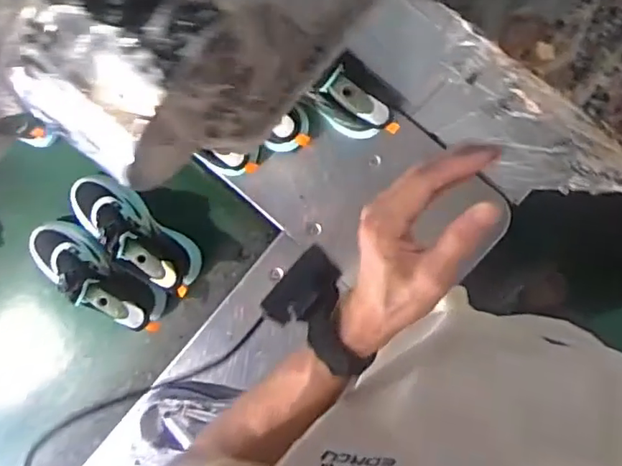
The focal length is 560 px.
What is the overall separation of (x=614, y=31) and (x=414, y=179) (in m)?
0.173

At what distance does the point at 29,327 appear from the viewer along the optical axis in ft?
3.098

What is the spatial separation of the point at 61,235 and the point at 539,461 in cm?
71.6

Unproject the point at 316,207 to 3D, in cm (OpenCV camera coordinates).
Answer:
(0.6, -4.1, 81.5)

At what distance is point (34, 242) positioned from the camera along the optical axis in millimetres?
824

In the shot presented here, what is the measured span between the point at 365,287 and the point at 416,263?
0.152ft

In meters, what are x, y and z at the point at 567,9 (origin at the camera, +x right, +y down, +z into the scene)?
(0.178, -0.157, 0.380)

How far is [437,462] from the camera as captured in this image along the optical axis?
0.309 meters

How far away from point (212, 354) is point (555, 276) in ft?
3.230

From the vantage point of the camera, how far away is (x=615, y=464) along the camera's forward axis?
28.5 cm

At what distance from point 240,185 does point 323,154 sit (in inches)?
5.03

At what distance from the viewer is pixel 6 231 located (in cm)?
88.1

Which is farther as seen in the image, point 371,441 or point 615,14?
point 615,14

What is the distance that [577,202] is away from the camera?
4.584 feet

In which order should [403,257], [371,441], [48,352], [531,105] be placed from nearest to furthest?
[371,441], [403,257], [531,105], [48,352]

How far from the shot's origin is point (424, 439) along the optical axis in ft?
1.099

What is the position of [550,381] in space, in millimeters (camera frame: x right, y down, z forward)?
(150, 91, 372)

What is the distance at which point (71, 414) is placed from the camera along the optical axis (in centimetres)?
90.9

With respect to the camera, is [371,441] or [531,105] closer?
[371,441]

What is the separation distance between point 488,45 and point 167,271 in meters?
0.525

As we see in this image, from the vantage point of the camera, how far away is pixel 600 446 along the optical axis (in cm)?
29.9

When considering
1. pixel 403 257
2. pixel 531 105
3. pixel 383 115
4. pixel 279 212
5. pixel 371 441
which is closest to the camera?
pixel 371 441

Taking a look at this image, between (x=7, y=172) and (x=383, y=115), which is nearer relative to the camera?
(x=383, y=115)
